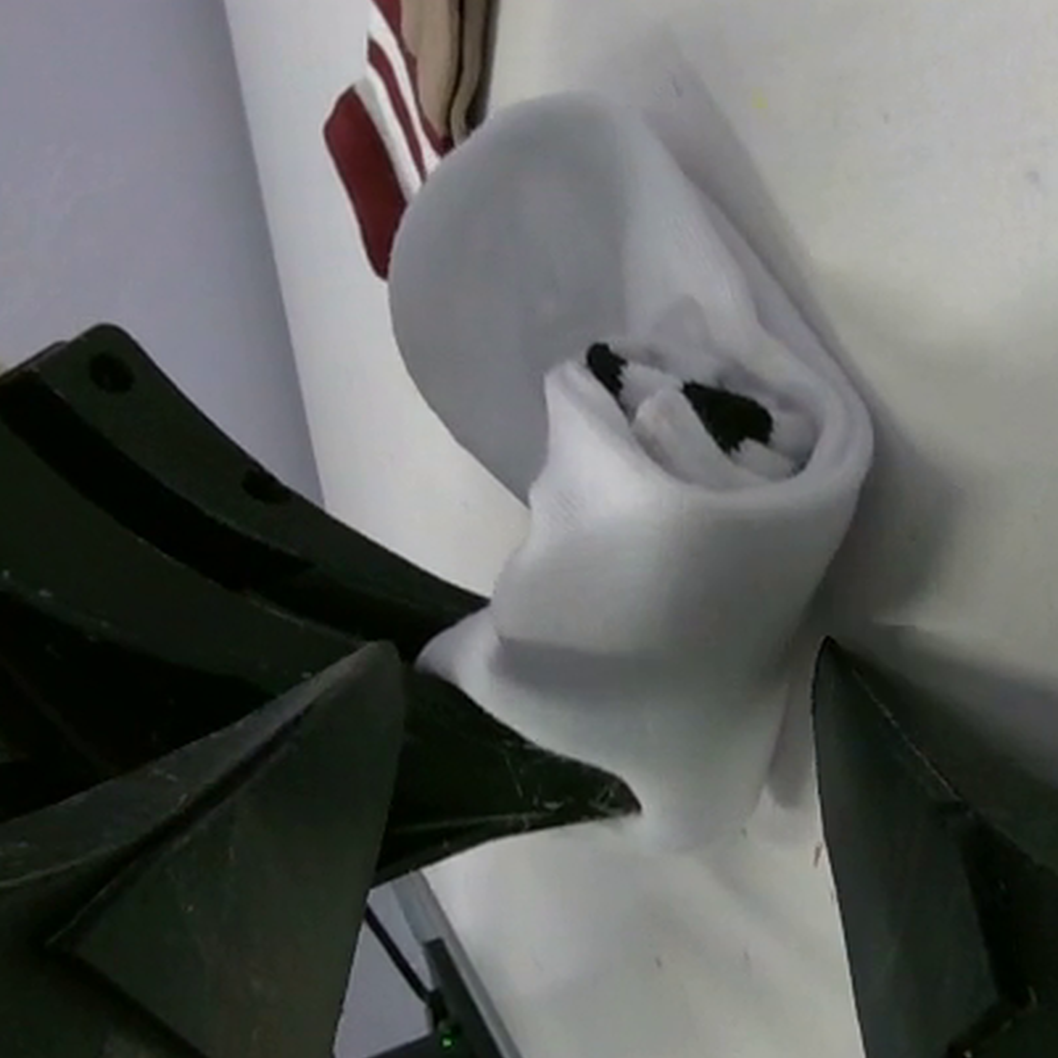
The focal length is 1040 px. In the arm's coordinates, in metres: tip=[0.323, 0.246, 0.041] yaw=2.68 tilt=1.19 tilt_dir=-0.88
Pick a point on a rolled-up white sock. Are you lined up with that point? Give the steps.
Rolled-up white sock: at (663, 444)
Spot straight below the gripper: (792, 628)
Gap right in the image: about 0.008 m (measured in the arm's xy plane; from this camera angle, the point appears left of the landing spot)
Gap up in the image: about 0.038 m
Image right, in the arm's axes = (cos(yaw), sin(yaw)) = (cos(2.68), sin(2.68)) = (-0.895, 0.445)
Image up, in the arm's axes = (-sin(yaw), cos(yaw)) = (-0.445, -0.895)
Move = gap right * image right + gap up * image up = 0.008 * (-0.895, 0.445) + 0.038 * (-0.445, -0.895) = (-0.024, -0.030) m
Target = tip + move = (0.323, 0.246) + (-0.024, -0.030) = (0.299, 0.216) m
Distance to move = sqrt((-0.024)^2 + (-0.030)^2) = 0.038 m
Lined up (within 0.02 m)? 0.038 >= 0.02, so no
